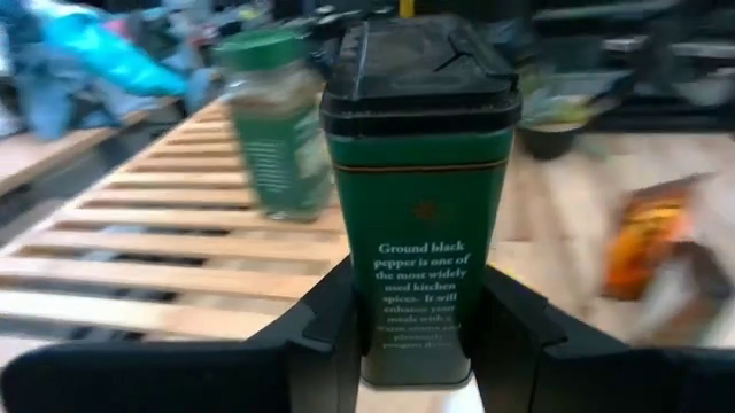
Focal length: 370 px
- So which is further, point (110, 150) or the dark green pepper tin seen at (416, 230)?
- Point (110, 150).
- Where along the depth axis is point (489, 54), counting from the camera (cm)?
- 7 cm.
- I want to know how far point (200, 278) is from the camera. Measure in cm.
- 22 cm.
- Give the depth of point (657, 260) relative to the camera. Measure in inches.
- 13 in.
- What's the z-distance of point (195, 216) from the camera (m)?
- 0.28 m.
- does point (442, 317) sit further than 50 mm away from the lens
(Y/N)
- Y.
